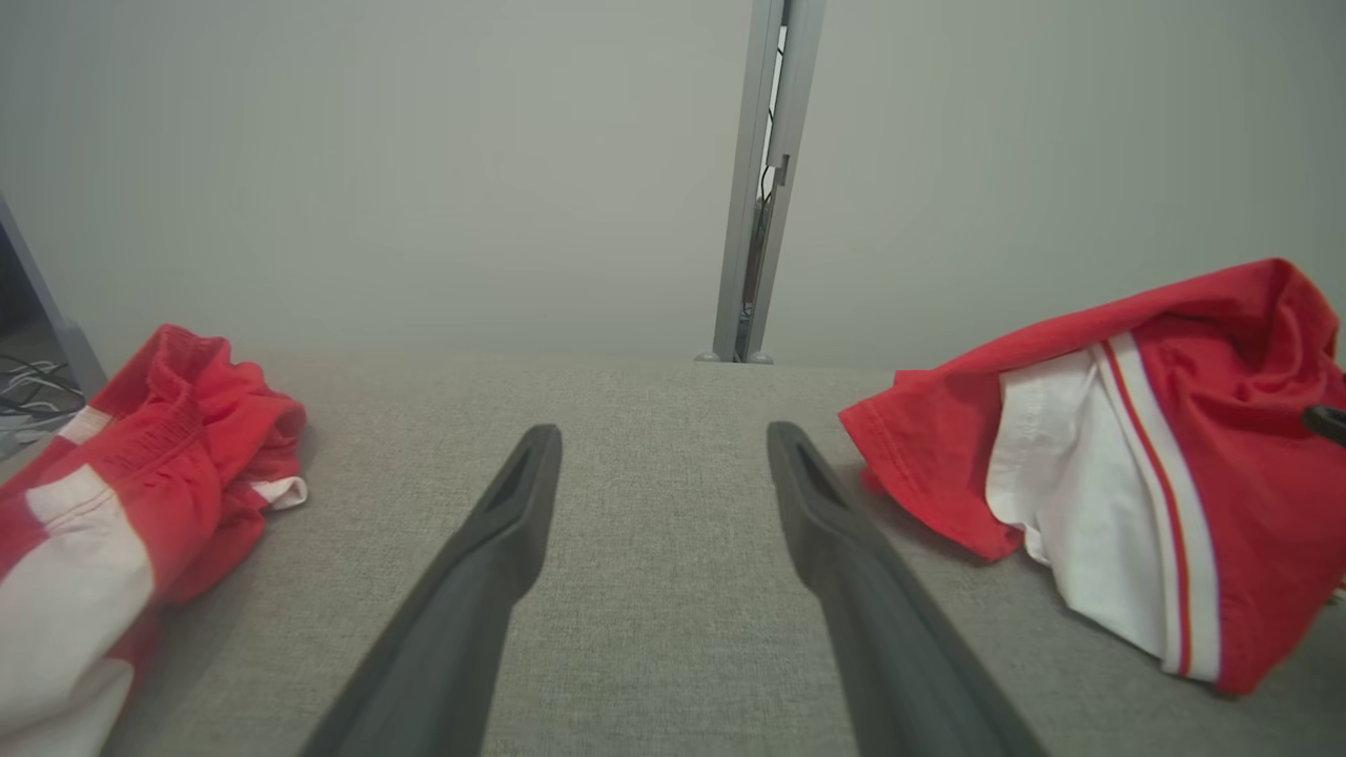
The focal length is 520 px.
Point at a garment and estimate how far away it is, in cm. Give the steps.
Position in the image: (1105, 429)
Endpoints: (1073, 314), (1177, 673)
Apparent size = √((1177 - 1073)² + (673 - 314)²) = 374 px
Actual size ≈ 15.3 cm
Distance = focal length × actual size / apparent size = 520 × 15.3 / 374 = 21.3 cm
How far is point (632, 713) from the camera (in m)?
0.17
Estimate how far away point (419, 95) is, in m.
0.55
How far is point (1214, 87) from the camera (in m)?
0.53
